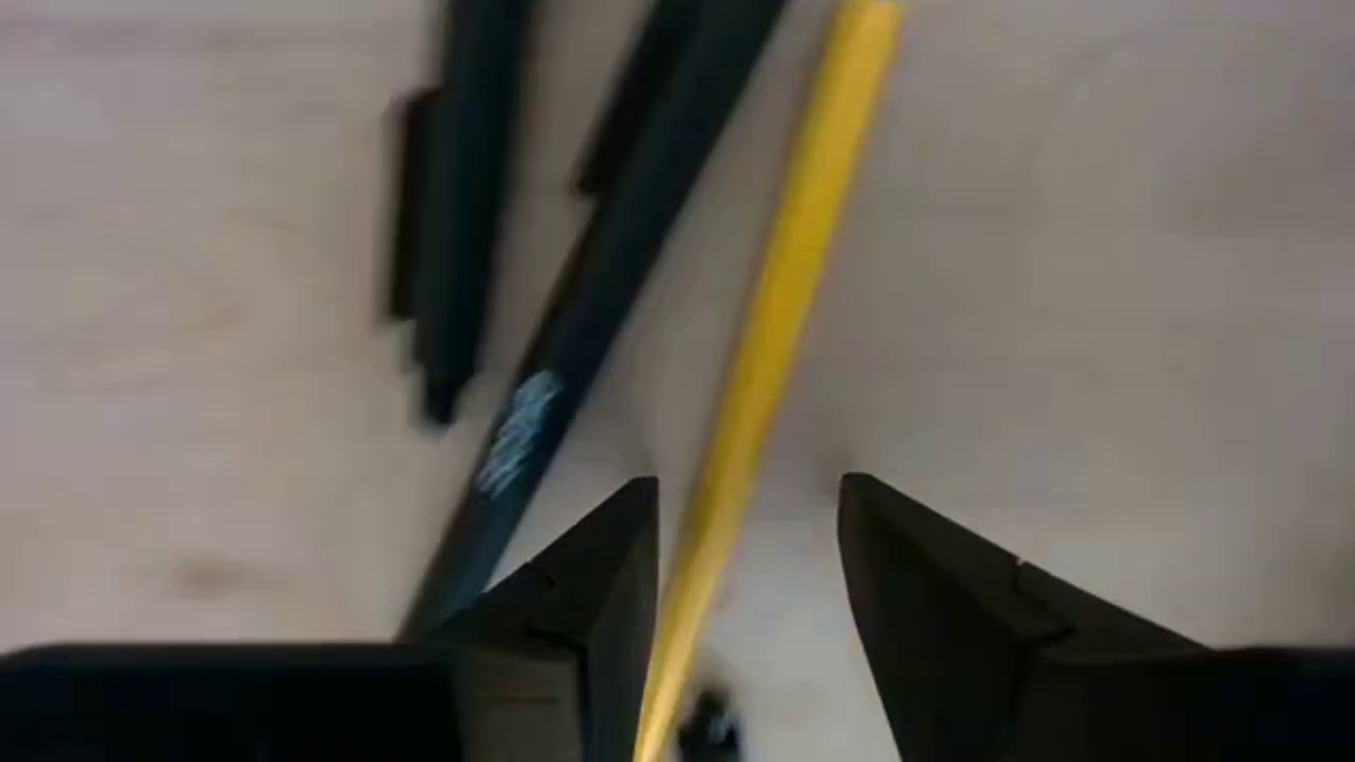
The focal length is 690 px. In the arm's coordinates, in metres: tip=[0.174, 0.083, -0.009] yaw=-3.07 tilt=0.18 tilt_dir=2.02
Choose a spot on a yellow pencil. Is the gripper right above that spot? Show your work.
Yellow pencil: pixel (773, 337)
Spot straight below the gripper: (744, 491)
Gap right in the image ≈ 0.003 m
Gap up in the image ≈ 0.028 m
Image right, in the arm's axes = (cos(yaw), sin(yaw)) = (cos(-3.07), sin(-3.07)) = (-0.997, -0.072)
Image up, in the arm's axes = (-sin(yaw), cos(yaw)) = (0.072, -0.997)
Move = gap right * image right + gap up * image up = 0.003 * (-0.997, -0.072) + 0.028 * (0.072, -0.997) = (-0.001, -0.028) m
Target = tip + move = (0.174, 0.083) + (-0.001, -0.028) = (0.173, 0.055) m
Length of the move = sqrt((-0.001)^2 + (-0.028)^2) = 0.028 m
Lined up (within 0.02 m)? 0.028 >= 0.02, so no
